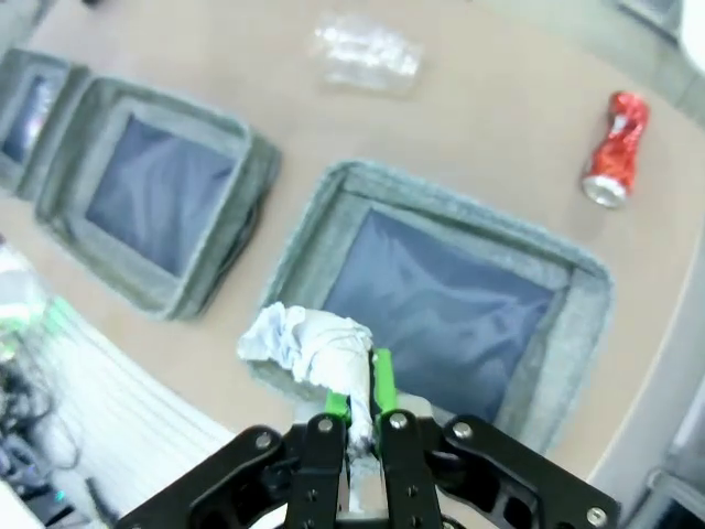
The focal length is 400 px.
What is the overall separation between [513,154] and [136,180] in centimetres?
45.8

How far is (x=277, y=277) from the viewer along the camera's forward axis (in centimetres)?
35.0

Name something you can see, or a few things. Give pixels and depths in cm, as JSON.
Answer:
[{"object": "wad", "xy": [303, 341], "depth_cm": 14.5}]

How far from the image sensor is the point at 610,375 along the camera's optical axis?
363mm

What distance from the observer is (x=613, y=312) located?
0.368 m

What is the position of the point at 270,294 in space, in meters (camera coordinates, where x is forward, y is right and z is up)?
(0.352, -0.070, -0.018)

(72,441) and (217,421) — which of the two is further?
(72,441)

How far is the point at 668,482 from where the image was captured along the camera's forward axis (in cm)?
95.0

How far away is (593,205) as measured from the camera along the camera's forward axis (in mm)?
378

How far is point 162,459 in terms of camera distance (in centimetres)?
59.7

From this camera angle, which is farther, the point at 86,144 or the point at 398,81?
the point at 86,144

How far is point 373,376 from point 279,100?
0.402m

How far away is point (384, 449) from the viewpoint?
0.312 ft

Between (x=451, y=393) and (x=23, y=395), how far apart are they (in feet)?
2.868

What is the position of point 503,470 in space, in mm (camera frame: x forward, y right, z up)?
(84, 37, -47)

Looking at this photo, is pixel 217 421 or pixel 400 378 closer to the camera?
pixel 400 378

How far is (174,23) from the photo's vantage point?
1.581 feet

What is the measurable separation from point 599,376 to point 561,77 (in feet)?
1.121
